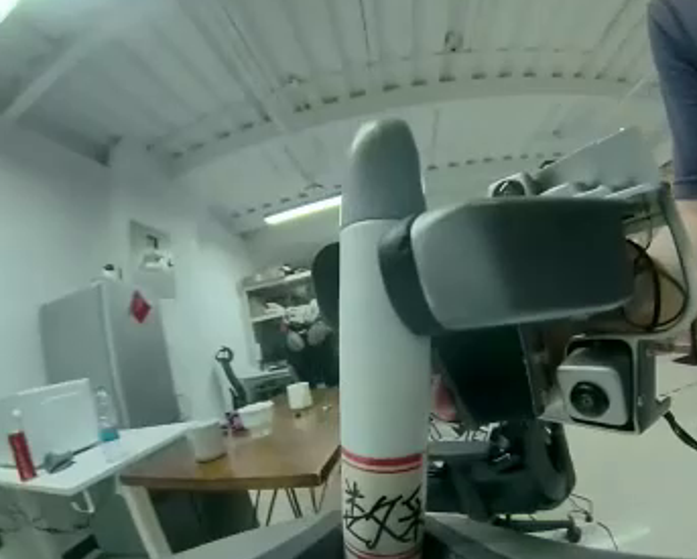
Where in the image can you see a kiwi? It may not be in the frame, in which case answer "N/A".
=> N/A
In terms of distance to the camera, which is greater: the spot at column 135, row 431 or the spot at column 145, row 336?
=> The spot at column 145, row 336.
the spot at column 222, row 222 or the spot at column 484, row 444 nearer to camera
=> The spot at column 484, row 444.
